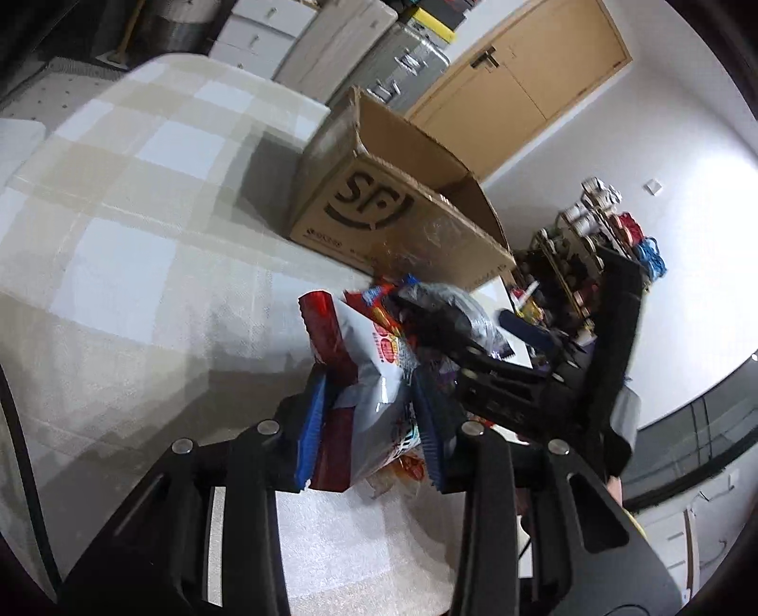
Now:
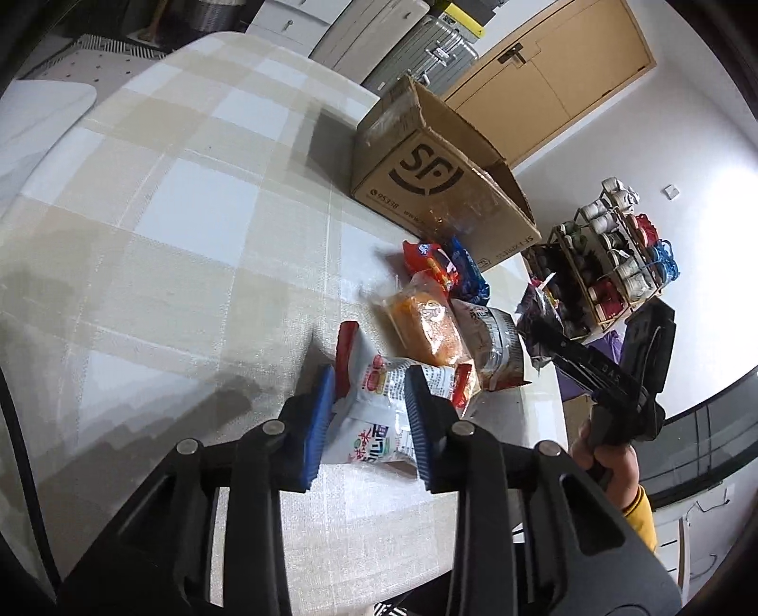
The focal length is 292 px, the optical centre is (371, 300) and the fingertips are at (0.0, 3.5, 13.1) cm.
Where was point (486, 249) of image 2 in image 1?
[454, 281]
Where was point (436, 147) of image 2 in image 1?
[376, 173]
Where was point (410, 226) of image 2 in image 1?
[361, 265]
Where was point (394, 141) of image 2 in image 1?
[327, 171]
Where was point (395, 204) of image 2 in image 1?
[338, 243]
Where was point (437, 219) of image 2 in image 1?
[390, 254]
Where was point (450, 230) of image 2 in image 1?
[407, 265]
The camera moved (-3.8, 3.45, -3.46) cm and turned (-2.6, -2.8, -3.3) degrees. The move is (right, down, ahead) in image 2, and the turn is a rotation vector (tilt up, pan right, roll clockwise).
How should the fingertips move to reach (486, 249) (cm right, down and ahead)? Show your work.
Match in image 1: (454, 281)
Lens distortion: too large to triangulate
Depth ≈ 33.3 cm
Right of the camera ≈ 14.0 cm
Down from the camera ≈ -6.3 cm
Offset = (right, down, depth) − fingertips = (14.0, -6.3, 33.3) − (0.0, 3.5, 13.1) = (14.0, -9.8, 20.2) cm
If I closed now, would that point be between the fingertips? no
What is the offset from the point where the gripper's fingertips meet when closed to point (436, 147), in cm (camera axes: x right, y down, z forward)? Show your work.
Match in image 1: (376, 173)
Lens distortion: too large to triangulate
Depth ≈ 22.4 cm
Right of the camera ≈ 5.6 cm
Down from the camera ≈ -13.3 cm
Offset = (right, down, depth) − fingertips = (5.6, -13.3, 22.4) − (0.0, 3.5, 13.1) = (5.6, -16.8, 9.3) cm
If I closed now, would that point be between the fingertips? no
